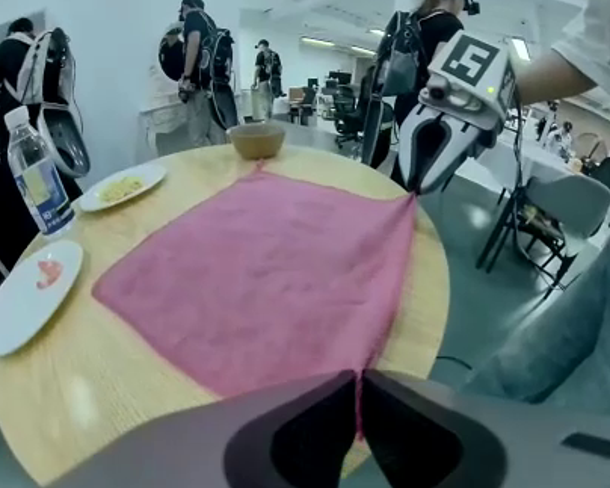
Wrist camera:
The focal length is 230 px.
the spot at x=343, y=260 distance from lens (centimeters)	20.9
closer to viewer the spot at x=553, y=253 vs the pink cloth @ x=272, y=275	pink cloth @ x=272, y=275
